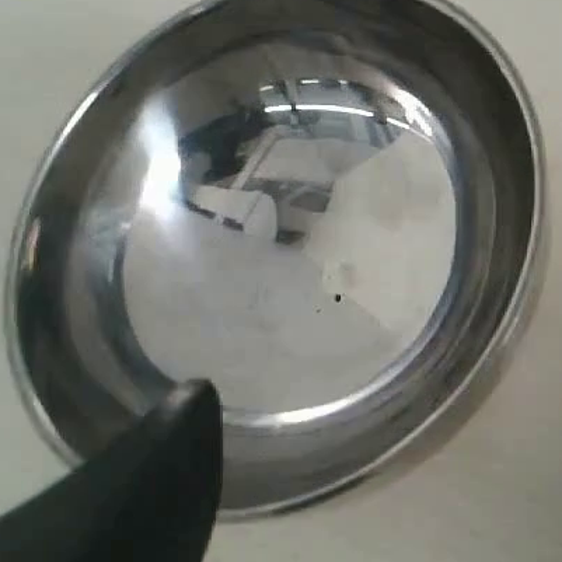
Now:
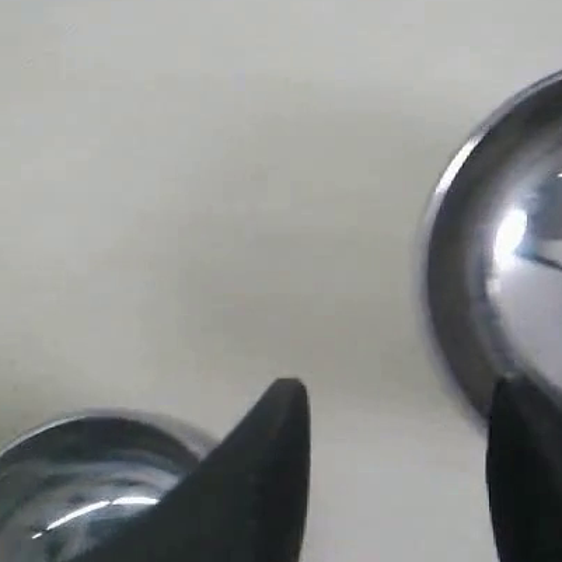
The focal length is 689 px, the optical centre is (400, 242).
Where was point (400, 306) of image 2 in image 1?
out of view
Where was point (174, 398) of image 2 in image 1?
out of view
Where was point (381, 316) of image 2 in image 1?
out of view
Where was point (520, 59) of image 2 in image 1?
out of view
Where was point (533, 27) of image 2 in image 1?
out of view
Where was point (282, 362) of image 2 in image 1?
out of view
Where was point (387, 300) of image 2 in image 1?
out of view
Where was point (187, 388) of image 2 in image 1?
out of view
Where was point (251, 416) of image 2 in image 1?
on the gripper
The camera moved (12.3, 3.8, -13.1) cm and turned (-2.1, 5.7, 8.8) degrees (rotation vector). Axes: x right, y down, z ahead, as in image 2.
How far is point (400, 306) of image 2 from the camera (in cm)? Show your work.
Match in image 1: out of view, so can't triangulate
Depth ≈ 28.8 cm
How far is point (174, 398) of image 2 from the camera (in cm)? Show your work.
Match in image 1: out of view, so can't triangulate
Depth ≈ 30.2 cm
